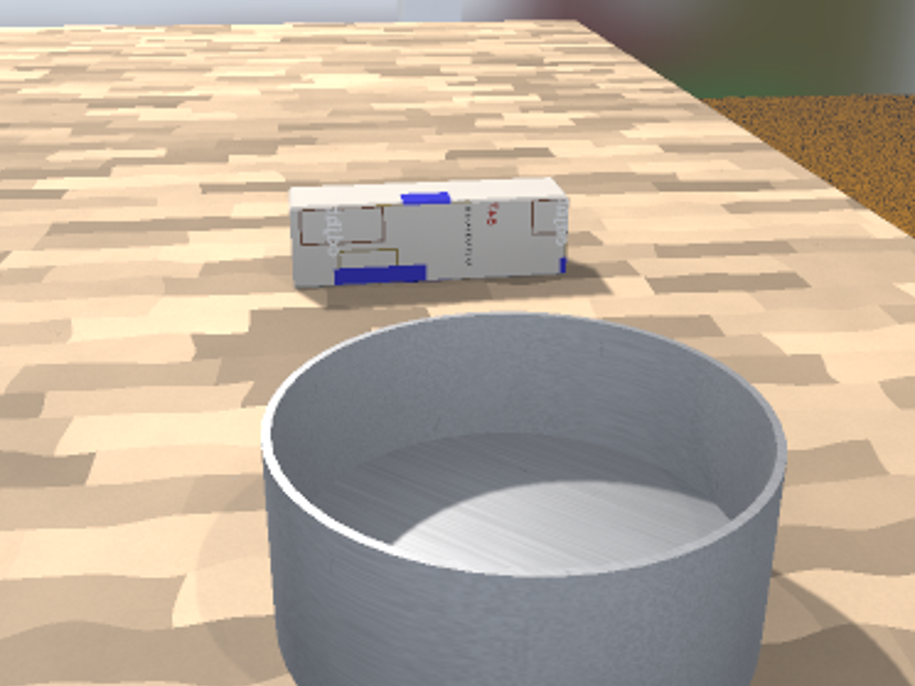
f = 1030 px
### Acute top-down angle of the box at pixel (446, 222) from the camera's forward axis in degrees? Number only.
81

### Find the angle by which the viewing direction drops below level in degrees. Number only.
25

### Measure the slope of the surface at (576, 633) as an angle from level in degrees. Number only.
90

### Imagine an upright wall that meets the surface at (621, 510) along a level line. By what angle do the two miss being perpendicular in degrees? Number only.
0

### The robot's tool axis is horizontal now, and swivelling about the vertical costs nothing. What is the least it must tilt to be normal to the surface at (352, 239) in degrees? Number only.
0

